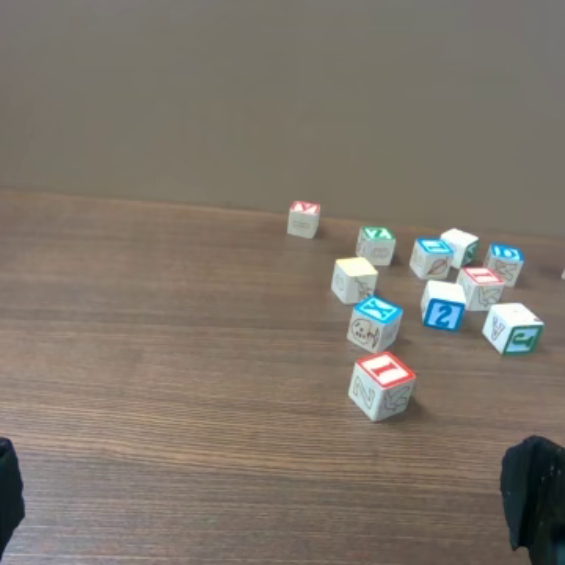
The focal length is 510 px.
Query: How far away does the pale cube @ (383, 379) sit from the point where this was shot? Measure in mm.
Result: about 330 millimeters
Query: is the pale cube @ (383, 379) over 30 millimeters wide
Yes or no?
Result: yes
